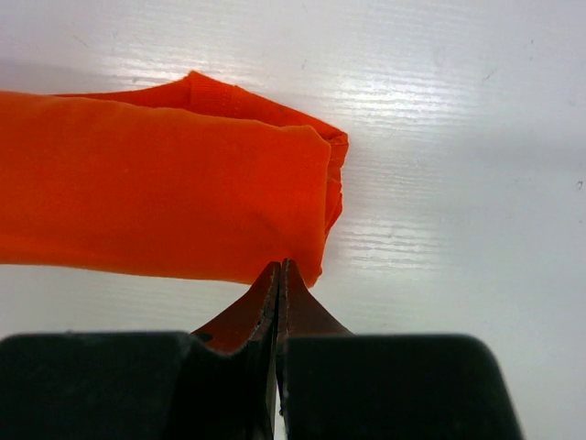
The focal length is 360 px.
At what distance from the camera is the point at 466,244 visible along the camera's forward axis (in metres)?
0.208

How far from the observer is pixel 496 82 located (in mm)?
185

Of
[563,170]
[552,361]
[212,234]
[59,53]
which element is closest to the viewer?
[212,234]

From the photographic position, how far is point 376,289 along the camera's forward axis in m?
0.213

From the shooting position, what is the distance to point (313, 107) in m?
0.185

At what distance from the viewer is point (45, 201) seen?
140 mm

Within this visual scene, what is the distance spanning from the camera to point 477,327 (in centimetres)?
22.2

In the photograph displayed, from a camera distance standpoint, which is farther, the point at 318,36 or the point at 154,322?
the point at 154,322

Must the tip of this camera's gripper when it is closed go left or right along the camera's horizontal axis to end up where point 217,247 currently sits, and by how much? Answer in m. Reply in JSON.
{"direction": "left", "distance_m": 0.026}

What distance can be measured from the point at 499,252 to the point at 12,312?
0.285 m

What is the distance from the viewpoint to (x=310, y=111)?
0.609 feet

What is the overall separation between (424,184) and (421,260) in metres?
0.044

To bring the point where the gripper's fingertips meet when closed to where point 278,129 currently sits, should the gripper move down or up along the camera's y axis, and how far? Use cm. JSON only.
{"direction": "up", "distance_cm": 5.8}

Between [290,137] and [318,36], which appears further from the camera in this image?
[318,36]

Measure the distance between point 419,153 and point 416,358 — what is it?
177mm

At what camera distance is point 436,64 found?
182 mm

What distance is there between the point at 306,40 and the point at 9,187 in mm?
144

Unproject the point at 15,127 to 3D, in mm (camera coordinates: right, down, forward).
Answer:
(-111, -37, 142)

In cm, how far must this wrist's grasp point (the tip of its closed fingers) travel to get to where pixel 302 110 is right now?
8.5

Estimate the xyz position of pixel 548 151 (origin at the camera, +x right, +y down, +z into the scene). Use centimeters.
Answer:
(13.8, -3.9, 19.5)

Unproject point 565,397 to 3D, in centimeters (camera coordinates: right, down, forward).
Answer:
(18.1, 11.7, 24.0)

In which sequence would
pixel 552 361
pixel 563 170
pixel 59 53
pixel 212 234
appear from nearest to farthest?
pixel 212 234, pixel 59 53, pixel 563 170, pixel 552 361

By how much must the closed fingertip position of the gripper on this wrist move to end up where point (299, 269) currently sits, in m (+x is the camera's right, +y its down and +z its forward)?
(0.007, 0.000, -0.003)

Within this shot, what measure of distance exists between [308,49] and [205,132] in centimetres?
7.3

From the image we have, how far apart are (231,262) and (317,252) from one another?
0.035 m

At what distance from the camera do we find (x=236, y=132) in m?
0.146
